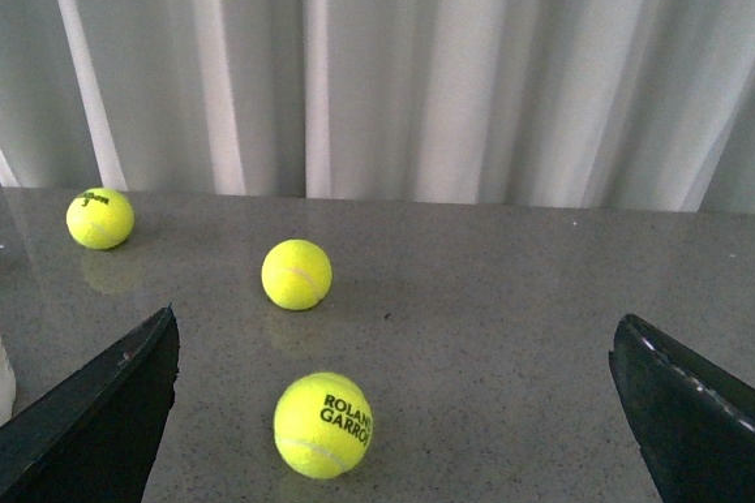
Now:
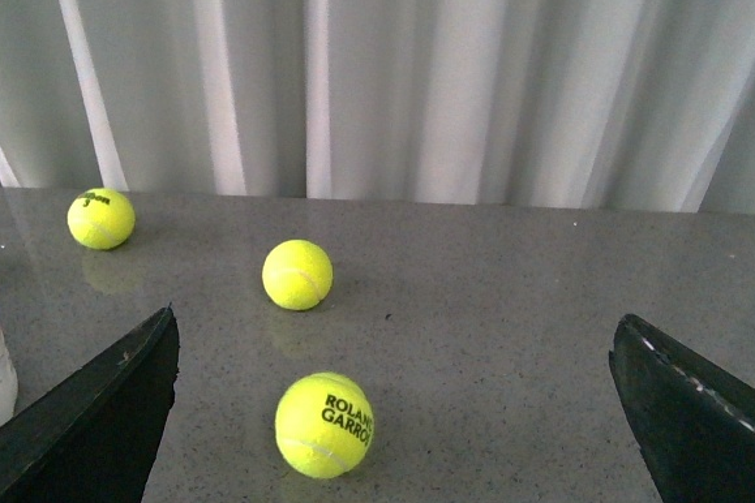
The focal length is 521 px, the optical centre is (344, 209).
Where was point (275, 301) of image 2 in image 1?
[274, 301]
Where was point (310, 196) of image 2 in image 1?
[310, 195]
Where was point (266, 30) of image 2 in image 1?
[265, 29]
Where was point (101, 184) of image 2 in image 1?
[100, 184]
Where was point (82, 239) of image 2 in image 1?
[81, 238]
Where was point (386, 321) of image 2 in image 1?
[385, 320]
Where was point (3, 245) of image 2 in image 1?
[2, 245]
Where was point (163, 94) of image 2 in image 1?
[162, 94]
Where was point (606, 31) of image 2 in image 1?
[606, 31]
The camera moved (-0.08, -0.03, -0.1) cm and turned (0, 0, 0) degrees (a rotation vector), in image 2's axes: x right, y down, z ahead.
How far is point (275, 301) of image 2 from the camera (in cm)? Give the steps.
In image 1: (274, 301)
Lens distortion: small
Without the rotation = (274, 301) rotated by (0, 0, 0) degrees = (274, 301)
Parallax in x = 274 − 275 = -1 px, too small to triangulate
Depth ≈ 49.6 cm
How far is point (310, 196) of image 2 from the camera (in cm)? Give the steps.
In image 1: (310, 195)
Lens distortion: small
Without the rotation = (310, 195) rotated by (0, 0, 0) degrees = (310, 195)
Parallax in y = 195 − 196 = -1 px, too small to triangulate
Depth ≈ 73.7 cm
